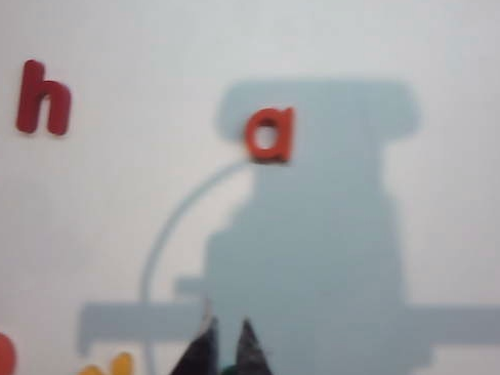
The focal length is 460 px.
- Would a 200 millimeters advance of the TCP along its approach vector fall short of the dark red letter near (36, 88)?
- No
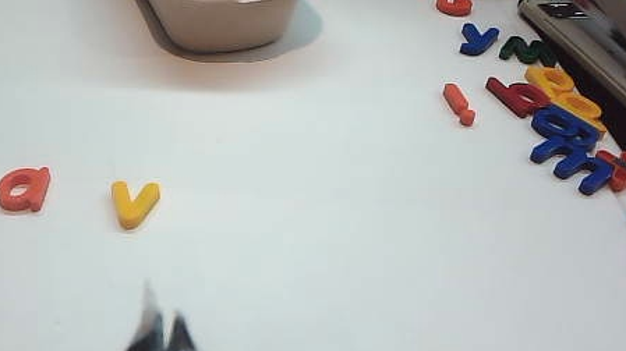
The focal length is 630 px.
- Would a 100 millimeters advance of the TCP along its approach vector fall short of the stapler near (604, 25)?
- Yes
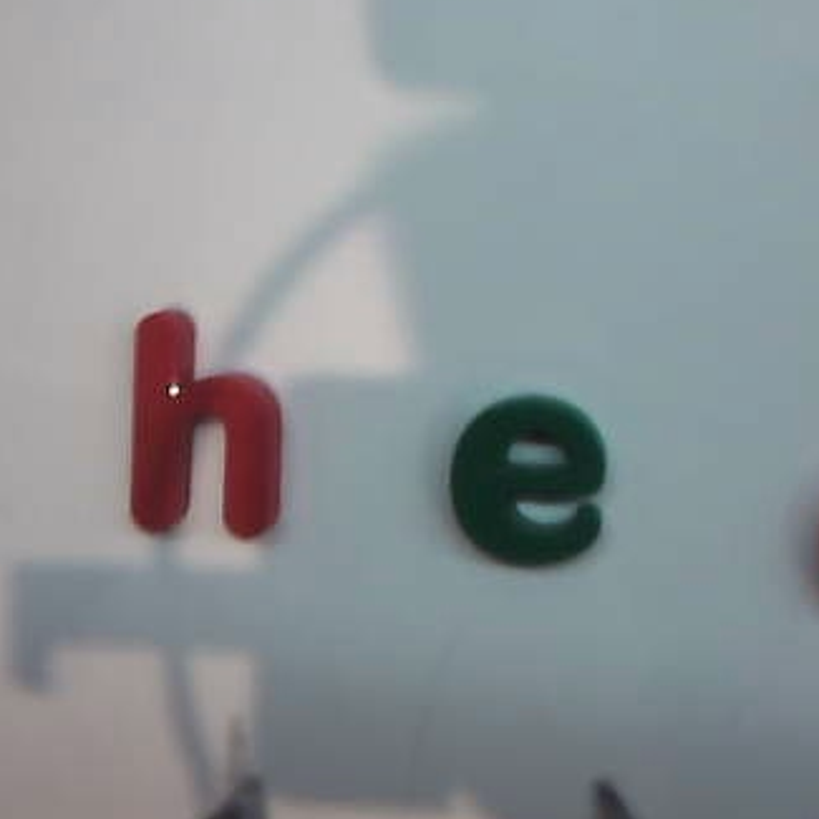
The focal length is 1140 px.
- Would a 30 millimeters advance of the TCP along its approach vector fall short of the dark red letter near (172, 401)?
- Yes
